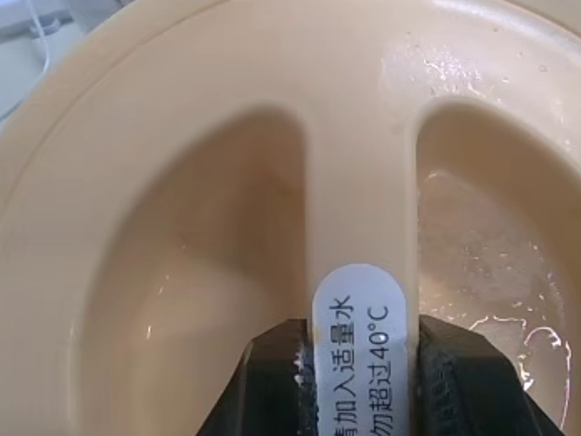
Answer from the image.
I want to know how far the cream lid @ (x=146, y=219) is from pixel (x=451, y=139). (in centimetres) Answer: approximately 5.3 cm
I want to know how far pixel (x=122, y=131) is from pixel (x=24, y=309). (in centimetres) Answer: approximately 3.3 cm
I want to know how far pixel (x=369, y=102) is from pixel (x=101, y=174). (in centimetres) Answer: approximately 4.4 cm
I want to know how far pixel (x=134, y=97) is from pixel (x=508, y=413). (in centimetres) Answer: approximately 7.6 cm
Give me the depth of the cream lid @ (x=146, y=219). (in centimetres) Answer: approximately 10.9 cm
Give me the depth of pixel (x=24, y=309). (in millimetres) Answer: approximately 101 mm
